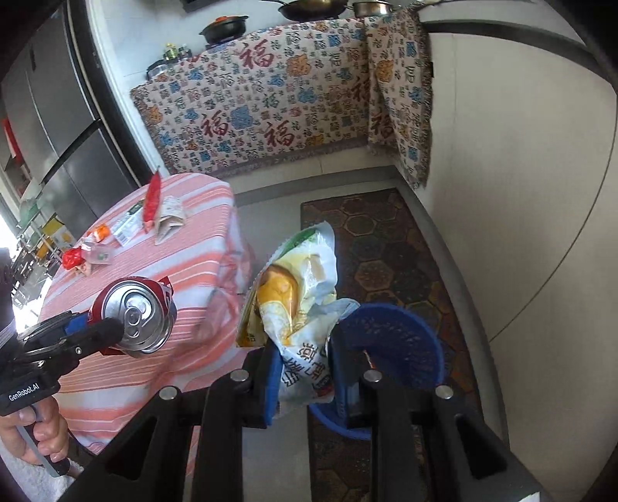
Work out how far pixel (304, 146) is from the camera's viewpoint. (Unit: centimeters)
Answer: roughly 92 cm
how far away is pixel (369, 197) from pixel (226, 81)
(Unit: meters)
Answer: roughly 0.80 m
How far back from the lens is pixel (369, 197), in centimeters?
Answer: roughly 104 cm
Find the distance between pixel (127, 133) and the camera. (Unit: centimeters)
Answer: roughly 69 cm
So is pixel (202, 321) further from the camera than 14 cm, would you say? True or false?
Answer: true
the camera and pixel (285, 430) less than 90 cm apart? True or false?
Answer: true
